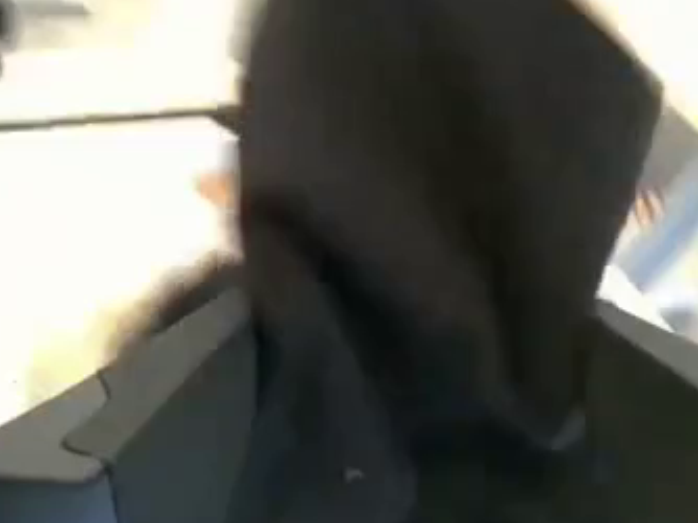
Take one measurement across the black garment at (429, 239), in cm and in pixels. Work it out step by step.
Physical span ≈ 5.6 cm
Endpoints: (241, 230), (609, 249)
Span in the image = sqrt((609 - 241)^2 + (249 - 230)^2) = 368 px
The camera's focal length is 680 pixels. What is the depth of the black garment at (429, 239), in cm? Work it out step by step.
Depth = focal length * physical span / span in the image = 680 * 5.6 / 368 = 10.3 cm
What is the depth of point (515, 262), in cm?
10.4
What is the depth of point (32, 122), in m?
0.624
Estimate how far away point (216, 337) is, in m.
0.085
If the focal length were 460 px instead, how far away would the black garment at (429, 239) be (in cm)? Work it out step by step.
Depth = focal length * physical span / span in the image = 460 * 5.6 / 368 = 7.0 cm
